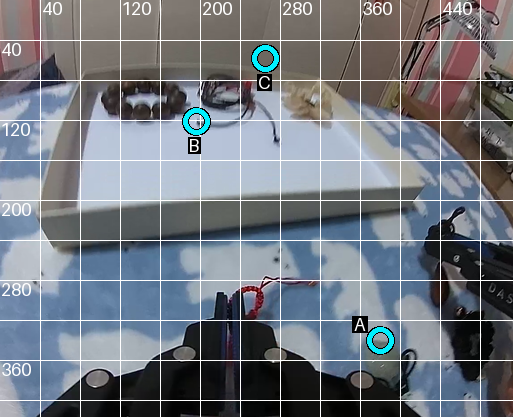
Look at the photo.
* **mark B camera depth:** 27.3 centimetres.
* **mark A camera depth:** 16.1 centimetres.
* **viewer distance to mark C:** 101.1 centimetres.
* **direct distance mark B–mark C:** 91.0 centimetres.
